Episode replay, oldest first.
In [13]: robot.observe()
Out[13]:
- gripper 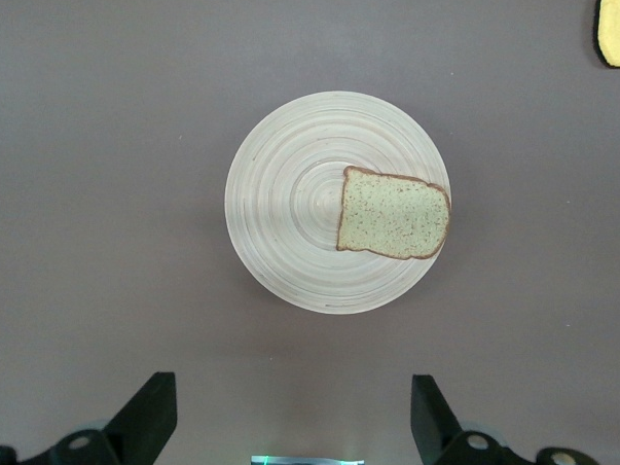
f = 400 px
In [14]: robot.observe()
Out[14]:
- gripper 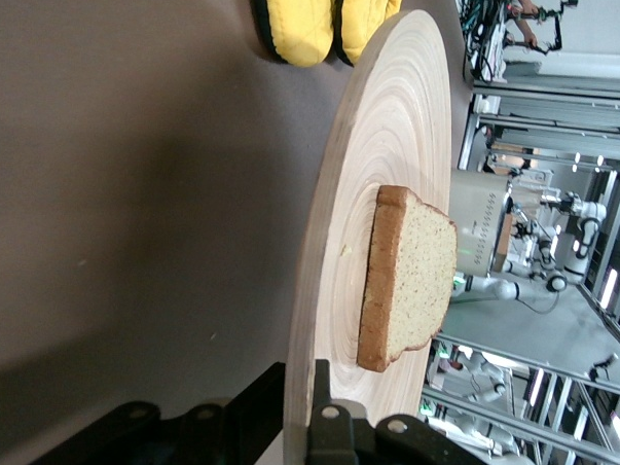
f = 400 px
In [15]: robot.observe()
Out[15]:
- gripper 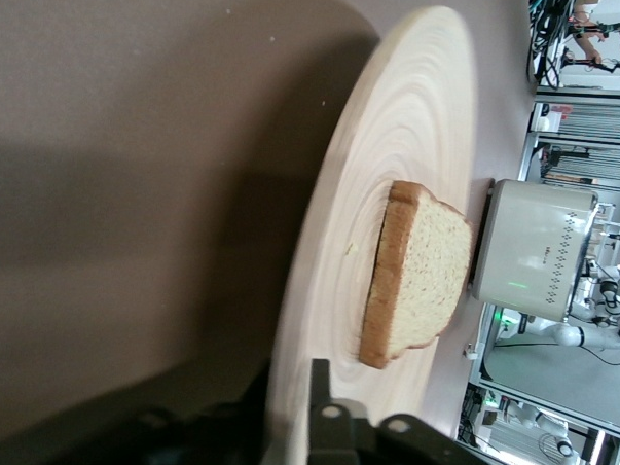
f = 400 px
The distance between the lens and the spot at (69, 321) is 10.7 cm.
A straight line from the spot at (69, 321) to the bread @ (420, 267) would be 17.9 cm long.
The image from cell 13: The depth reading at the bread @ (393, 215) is 51.8 cm.
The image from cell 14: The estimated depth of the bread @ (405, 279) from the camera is 22.4 cm.
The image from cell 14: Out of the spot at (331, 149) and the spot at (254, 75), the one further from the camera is the spot at (254, 75).
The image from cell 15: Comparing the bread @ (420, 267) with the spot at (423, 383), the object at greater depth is the spot at (423, 383).
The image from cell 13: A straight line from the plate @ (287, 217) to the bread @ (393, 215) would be 14.6 cm long.
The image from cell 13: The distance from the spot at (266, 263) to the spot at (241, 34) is 30.3 cm.
